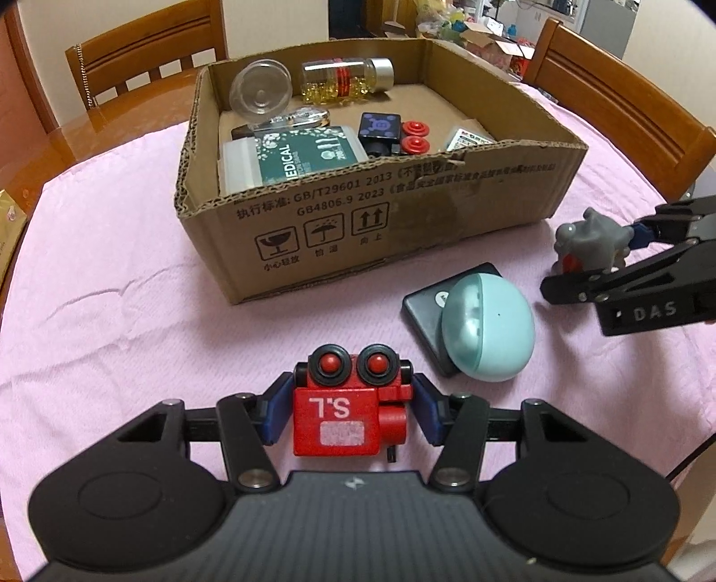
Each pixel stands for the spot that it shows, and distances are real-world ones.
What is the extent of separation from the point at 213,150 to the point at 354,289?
0.516 feet

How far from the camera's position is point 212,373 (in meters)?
0.167

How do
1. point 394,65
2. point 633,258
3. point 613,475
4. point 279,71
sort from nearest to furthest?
point 613,475
point 633,258
point 279,71
point 394,65

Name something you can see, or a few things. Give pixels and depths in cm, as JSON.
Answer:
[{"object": "red toy train", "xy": [351, 403], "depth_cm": 13.0}, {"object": "cardboard box", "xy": [358, 224], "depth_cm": 16.7}]

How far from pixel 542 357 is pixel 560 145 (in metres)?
0.131

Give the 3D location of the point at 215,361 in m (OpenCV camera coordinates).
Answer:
(-0.076, 0.033, 0.171)

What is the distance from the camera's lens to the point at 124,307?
0.608ft

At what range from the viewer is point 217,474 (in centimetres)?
13.9

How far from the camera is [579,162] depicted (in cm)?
17.6

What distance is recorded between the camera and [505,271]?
207 mm

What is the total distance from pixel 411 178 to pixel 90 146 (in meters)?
0.438

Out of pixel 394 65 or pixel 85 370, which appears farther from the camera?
pixel 394 65

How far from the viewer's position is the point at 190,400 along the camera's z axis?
0.521ft

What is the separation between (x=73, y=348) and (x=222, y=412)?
174 millimetres

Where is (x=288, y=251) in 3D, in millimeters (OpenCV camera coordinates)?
(-33, -25, 166)

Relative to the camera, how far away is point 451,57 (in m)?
0.271

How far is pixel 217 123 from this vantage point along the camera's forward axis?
0.897ft
